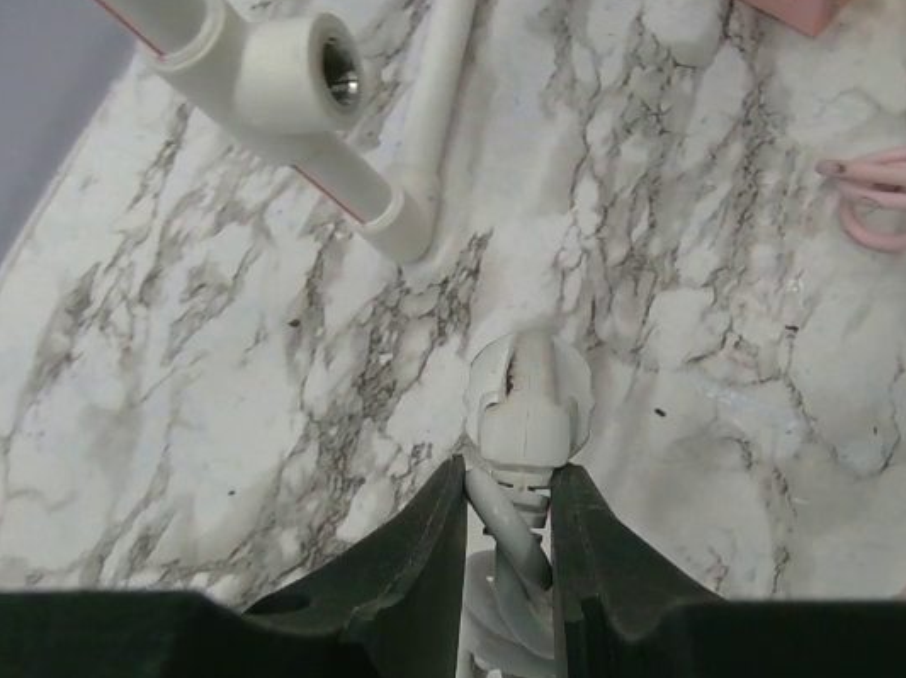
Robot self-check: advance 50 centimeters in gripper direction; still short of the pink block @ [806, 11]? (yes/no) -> no
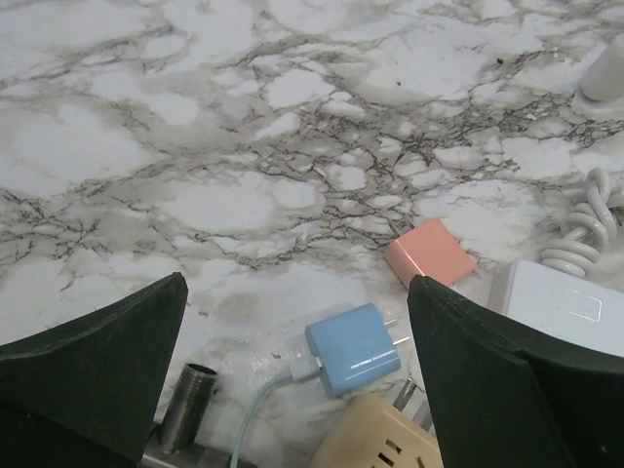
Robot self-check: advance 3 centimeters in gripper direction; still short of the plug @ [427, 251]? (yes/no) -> yes
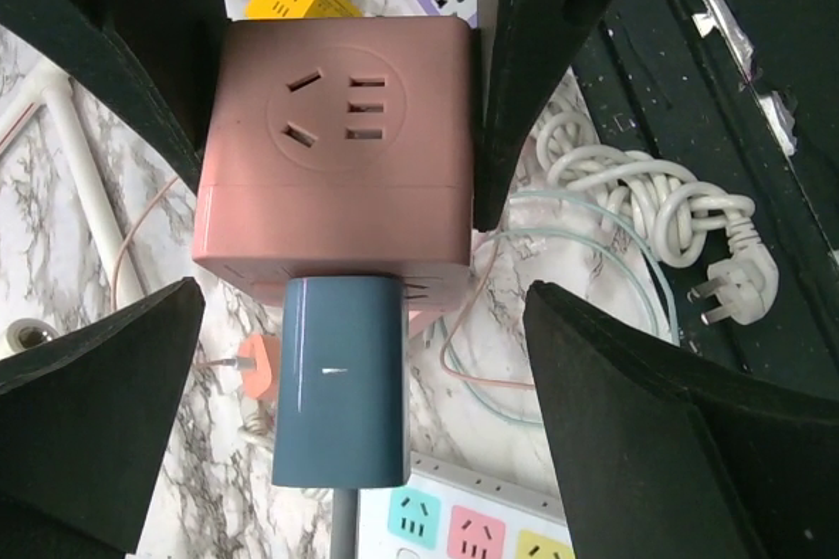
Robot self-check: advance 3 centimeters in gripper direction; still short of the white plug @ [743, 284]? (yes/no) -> yes
